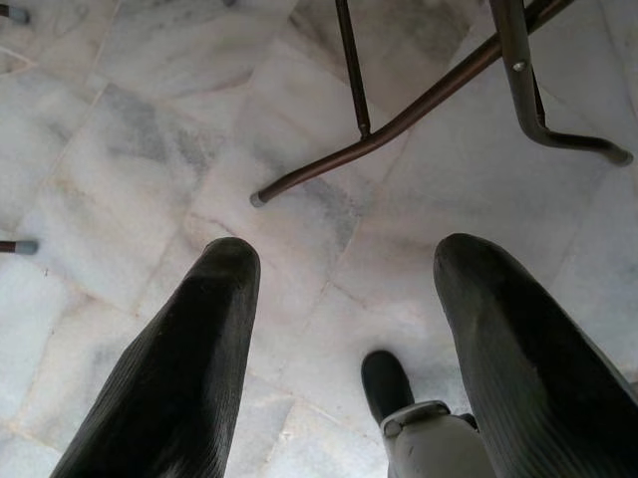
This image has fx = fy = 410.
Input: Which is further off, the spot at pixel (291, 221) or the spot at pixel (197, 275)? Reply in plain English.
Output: The spot at pixel (291, 221) is farther.
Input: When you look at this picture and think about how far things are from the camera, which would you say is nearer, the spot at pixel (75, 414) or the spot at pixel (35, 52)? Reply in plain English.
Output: The spot at pixel (75, 414) is the nearer one.
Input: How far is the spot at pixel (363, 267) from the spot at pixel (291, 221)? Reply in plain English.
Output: Approximately 0.147 m.
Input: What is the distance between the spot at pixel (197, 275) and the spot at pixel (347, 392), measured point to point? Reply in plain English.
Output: About 0.627 m, straight-line.
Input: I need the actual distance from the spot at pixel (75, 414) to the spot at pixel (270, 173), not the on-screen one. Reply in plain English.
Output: I'd say 0.527 m.
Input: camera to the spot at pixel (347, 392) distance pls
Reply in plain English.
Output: 0.654 m.
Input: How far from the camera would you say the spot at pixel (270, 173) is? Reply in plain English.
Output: Around 0.725 m.
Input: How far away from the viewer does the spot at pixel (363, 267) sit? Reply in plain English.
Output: I'd estimate 0.686 m.
